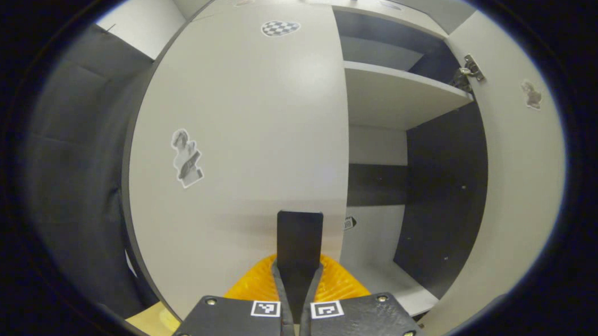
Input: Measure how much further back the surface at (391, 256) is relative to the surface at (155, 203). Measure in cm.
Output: 29.4 cm
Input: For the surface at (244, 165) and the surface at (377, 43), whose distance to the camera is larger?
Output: The surface at (377, 43)
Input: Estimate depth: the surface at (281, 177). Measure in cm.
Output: 15.0 cm
